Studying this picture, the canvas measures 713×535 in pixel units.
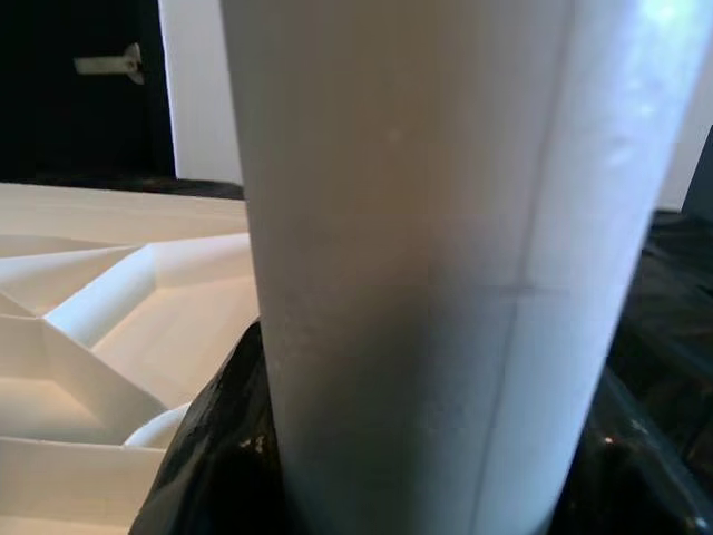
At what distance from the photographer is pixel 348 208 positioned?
0.175 ft

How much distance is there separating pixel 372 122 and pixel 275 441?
43 mm

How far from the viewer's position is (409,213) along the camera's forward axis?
0.052 meters

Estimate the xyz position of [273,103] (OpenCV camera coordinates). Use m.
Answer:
(-0.010, -0.018, 0.051)

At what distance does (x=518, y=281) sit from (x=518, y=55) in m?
0.025

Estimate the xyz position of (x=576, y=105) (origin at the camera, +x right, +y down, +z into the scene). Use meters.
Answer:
(0.023, -0.016, 0.047)

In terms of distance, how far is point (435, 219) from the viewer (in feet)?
0.171

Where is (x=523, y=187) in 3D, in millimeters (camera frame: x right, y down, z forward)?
(19, -8, 50)

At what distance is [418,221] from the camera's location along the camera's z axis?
0.053 metres

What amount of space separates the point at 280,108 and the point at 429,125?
0.056 feet

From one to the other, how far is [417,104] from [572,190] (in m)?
0.020

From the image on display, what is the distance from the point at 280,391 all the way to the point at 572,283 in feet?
0.128

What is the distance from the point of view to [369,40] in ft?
0.150

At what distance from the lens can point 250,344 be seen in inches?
2.76

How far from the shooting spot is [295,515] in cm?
6.2

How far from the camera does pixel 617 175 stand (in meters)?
0.050

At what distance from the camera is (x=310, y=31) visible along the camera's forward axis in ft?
0.153
